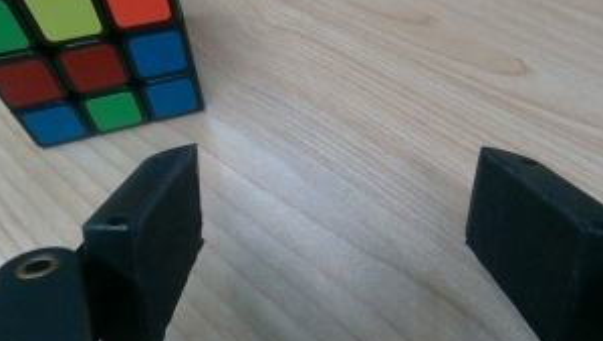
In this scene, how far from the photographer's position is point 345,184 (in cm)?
13.4

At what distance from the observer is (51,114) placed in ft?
0.422

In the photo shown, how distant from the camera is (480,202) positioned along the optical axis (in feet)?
0.310

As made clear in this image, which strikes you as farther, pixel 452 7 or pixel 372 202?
pixel 452 7

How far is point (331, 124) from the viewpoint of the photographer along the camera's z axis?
5.83 inches

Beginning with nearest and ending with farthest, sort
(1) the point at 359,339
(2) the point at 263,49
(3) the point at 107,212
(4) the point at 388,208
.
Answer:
(3) the point at 107,212
(1) the point at 359,339
(4) the point at 388,208
(2) the point at 263,49

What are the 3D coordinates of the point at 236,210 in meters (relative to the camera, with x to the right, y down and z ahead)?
(-0.019, 0.012, 0.129)

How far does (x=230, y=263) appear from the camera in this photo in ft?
0.393

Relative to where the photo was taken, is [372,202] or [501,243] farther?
[372,202]

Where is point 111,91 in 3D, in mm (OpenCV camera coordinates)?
(-57, -24, 130)

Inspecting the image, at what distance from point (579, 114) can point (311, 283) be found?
11.1cm

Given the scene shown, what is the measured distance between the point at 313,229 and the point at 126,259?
0.224ft

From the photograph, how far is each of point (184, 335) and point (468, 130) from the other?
10.8cm

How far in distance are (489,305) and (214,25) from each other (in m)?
0.141

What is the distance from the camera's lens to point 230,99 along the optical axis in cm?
15.4

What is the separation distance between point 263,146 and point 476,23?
106 millimetres

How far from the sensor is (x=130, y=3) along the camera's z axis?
0.109 meters

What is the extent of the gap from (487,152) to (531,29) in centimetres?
11.5

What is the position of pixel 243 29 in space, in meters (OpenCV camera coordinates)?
(-0.024, -0.057, 0.176)

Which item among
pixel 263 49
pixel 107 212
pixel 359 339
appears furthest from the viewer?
pixel 263 49

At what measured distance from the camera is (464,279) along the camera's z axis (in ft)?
0.388

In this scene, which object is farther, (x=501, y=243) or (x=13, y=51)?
(x=13, y=51)

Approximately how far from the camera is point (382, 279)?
0.387 ft
